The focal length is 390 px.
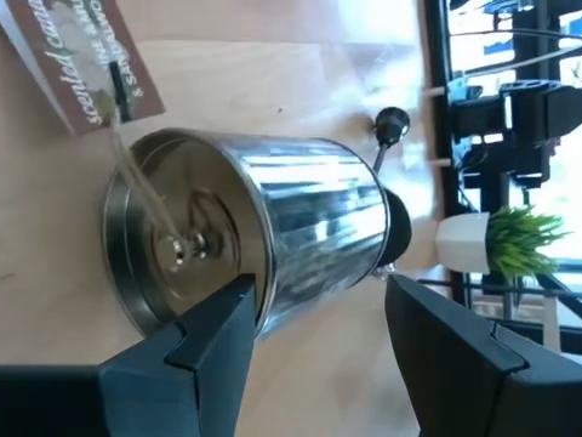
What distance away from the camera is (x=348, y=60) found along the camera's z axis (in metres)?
0.34

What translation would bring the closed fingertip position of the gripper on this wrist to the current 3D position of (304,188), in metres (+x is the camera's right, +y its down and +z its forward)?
(-0.004, -0.029, 0.013)

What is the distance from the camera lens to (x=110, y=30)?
142 millimetres

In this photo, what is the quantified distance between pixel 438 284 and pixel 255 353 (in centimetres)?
44.4

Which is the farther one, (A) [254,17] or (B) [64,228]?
(A) [254,17]

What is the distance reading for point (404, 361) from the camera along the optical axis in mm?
93

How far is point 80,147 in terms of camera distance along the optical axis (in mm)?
137

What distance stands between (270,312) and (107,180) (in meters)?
0.08

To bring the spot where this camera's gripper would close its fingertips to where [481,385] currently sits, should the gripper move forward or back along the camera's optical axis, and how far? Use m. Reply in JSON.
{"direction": "back", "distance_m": 0.047}

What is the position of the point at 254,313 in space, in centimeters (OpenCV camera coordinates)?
(-0.9, 2.3, 9.6)

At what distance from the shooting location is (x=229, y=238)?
0.13 meters

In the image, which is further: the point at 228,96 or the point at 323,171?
the point at 228,96

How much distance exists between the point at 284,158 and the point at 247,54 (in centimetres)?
12.1

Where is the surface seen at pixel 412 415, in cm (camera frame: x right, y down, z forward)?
(15.1, 24.5, 48.4)

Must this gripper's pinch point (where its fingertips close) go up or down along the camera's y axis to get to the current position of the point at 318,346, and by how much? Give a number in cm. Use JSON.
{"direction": "down", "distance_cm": 7.2}

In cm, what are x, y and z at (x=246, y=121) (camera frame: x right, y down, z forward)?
(-2.5, -5.3, 21.7)

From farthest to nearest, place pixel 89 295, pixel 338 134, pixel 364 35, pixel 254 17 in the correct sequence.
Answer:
1. pixel 364 35
2. pixel 338 134
3. pixel 254 17
4. pixel 89 295

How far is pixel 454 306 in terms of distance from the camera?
8.4 centimetres

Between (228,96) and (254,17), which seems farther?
(254,17)

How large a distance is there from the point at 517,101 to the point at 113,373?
62.4cm

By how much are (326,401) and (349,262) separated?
0.634ft

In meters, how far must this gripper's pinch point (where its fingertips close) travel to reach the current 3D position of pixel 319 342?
0.19

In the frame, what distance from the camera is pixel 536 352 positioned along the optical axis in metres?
0.06

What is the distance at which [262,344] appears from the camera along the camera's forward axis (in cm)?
22.5

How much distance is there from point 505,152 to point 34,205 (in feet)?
3.35

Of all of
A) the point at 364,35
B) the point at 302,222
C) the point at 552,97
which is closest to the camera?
the point at 302,222

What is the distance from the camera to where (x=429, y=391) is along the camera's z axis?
0.263ft
